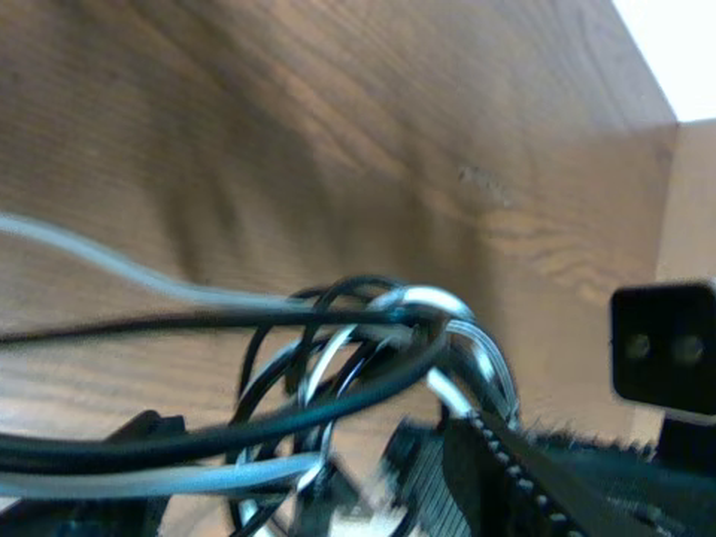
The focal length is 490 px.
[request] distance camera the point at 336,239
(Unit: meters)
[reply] 0.305 meters
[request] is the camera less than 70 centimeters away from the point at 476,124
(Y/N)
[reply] Y
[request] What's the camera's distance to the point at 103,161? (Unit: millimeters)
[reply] 203 millimeters
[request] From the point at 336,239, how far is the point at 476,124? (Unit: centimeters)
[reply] 17.8 centimeters
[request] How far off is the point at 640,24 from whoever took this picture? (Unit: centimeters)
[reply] 62.0 centimeters
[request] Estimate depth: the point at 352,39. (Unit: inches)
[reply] 11.9 inches
